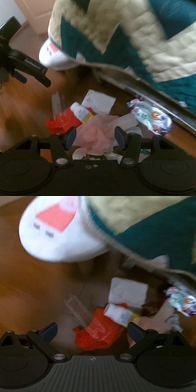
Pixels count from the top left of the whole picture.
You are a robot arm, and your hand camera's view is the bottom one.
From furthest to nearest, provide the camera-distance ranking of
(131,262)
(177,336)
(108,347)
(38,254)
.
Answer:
(108,347), (131,262), (38,254), (177,336)

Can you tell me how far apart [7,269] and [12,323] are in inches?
8.77

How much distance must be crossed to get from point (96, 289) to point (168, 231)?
0.949ft

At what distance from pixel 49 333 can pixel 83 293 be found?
0.844 ft

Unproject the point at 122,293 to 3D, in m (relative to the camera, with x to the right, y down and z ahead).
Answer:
(0.079, -0.003, 0.360)

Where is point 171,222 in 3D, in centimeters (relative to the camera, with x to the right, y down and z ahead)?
(7.2, -6.9, 7.5)

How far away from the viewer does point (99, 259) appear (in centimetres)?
36.3

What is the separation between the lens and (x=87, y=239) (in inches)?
7.27

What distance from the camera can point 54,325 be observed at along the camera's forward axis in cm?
11.9

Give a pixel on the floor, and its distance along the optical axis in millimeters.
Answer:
(11, 289), 351 millimeters

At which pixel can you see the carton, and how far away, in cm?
(117, 315), 30.3 cm

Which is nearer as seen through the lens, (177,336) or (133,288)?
(177,336)

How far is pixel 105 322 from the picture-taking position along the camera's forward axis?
319 mm

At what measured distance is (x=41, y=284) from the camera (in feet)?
1.17

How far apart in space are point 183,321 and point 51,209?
58.3cm

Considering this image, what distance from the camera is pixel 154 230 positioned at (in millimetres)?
97

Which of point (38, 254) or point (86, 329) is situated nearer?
point (38, 254)

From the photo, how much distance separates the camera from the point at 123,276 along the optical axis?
0.36 m

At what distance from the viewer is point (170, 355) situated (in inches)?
1.97
